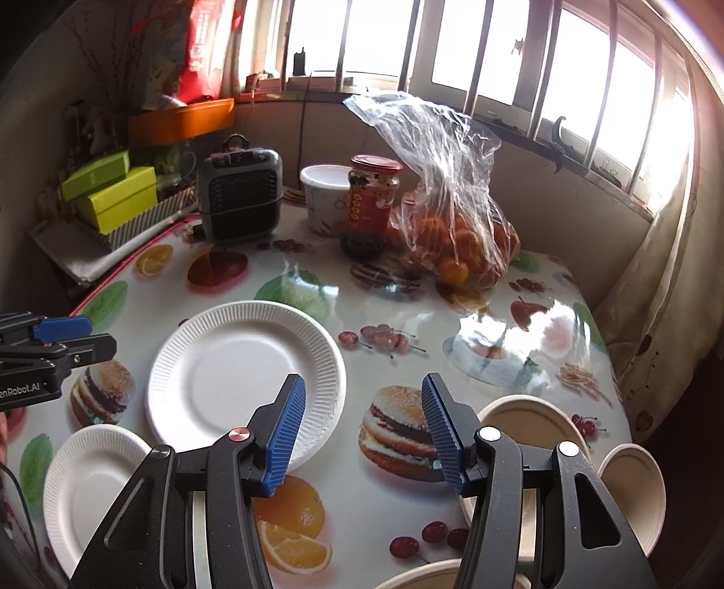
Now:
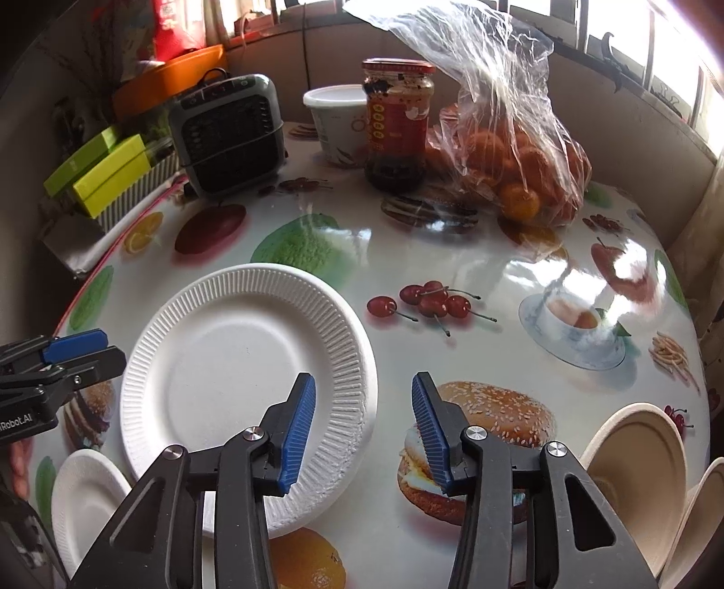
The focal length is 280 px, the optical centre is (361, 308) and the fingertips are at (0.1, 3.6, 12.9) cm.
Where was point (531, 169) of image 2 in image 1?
[463, 246]
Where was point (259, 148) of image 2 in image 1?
[263, 211]
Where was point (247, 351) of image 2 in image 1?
[256, 359]
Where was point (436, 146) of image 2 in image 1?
[396, 225]
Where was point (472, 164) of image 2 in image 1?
[420, 242]
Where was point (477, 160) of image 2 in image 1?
[424, 239]
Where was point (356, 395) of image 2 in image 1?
[332, 390]
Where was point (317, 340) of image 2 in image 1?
[307, 355]
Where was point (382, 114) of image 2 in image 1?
[359, 202]
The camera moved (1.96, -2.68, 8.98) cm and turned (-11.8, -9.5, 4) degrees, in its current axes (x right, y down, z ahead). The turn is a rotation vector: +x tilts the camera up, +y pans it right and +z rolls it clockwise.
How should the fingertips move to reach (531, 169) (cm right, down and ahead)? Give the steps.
In image 1: (463, 246)
Lens distortion: too large to triangulate
Depth by eye ≈ 19.8 cm
Right of the camera ≈ 15.6 cm
Down from the camera ≈ -12.7 cm
Offset = (right, down, depth) − fingertips = (15.6, -12.7, 19.8) − (0.1, 3.6, 12.9) = (15.5, -16.3, 6.9) cm
Between the fingers? no
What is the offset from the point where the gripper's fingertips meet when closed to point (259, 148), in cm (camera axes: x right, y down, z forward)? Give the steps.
In image 1: (263, 211)
Lens distortion: too large to triangulate
Depth by eye ≈ 25.1 cm
Right of the camera ≈ -11.0 cm
Down from the camera ≈ -17.1 cm
Offset = (right, down, depth) − fingertips = (-11.0, -17.1, 25.1) − (0.1, 3.6, 12.9) = (-11.1, -20.7, 12.2) cm
Between the fingers? no
